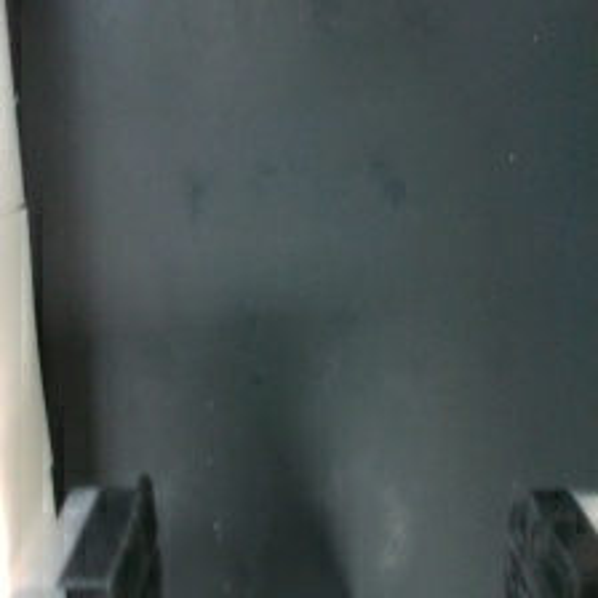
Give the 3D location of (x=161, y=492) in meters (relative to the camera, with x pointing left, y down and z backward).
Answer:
(0.051, 0.040, -0.153)

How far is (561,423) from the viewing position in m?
0.168

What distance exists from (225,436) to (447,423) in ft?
0.275

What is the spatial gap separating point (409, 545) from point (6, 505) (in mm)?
138

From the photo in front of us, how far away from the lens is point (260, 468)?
0.511 ft

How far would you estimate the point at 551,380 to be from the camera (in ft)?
0.539

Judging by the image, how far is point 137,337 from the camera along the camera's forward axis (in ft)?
0.465

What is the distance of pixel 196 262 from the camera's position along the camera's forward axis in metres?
0.139

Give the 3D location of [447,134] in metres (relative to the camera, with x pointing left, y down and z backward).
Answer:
(-0.048, -0.030, -0.142)

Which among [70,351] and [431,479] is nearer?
[70,351]

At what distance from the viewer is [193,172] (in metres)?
0.134

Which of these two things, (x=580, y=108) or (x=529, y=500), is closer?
(x=529, y=500)

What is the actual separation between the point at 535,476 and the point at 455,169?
8.2cm

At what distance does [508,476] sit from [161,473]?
134 mm

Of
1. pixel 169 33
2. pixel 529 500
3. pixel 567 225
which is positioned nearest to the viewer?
pixel 529 500

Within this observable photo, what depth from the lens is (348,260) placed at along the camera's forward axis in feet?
0.478

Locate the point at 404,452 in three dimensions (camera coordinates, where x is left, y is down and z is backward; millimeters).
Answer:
(-39, 34, -162)

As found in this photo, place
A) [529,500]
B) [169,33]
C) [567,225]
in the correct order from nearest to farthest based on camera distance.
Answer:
1. [529,500]
2. [169,33]
3. [567,225]

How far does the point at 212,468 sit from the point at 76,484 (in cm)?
4.7

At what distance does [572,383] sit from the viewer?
0.544 ft

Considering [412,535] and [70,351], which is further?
[412,535]

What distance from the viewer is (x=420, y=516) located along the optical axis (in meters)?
0.168

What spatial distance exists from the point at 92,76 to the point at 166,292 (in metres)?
0.043
